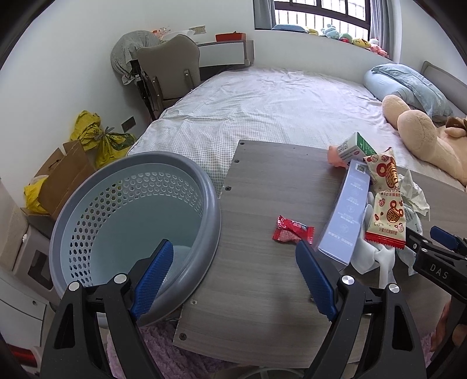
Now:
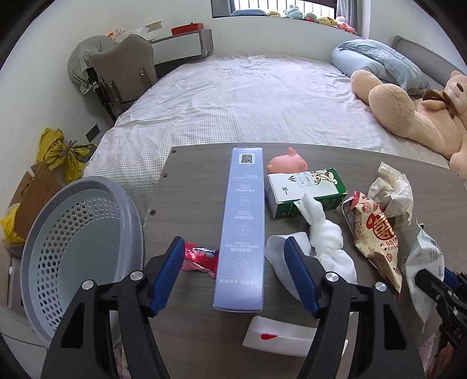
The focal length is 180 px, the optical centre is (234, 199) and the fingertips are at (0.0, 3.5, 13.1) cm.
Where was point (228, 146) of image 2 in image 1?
[287, 145]
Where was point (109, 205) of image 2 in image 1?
[171, 181]
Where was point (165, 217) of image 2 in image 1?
[242, 193]
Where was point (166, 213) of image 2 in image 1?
[242, 190]
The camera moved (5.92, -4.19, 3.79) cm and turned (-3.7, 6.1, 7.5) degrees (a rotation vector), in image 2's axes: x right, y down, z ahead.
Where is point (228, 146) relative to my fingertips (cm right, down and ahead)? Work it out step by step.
In image 1: (287, 145)
Lens distortion: too large to triangulate
Depth by eye ≈ 25.0 cm
Right of the camera ≈ -0.8 cm
Down from the camera ≈ -7.6 cm
Offset = (right, down, depth) - fingertips = (-0.8, -7.6, 25.0) - (0.0, 3.5, 13.1) = (-0.8, -11.1, 11.9) cm
Would the fingertips close on that exact spot? no
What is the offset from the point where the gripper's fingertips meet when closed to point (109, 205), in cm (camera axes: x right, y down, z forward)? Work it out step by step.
In image 1: (171, 181)
Lens distortion: too large to triangulate
Depth by eye ≈ 23.8 cm
Right of the camera ≈ -20.0 cm
Down from the camera ≈ 0.9 cm
Offset = (right, down, depth) - fingertips = (-20.0, 0.9, 23.8) - (0.0, 3.5, 13.1) = (-20.0, -2.6, 10.7) cm
Would the fingertips close on that exact spot? no
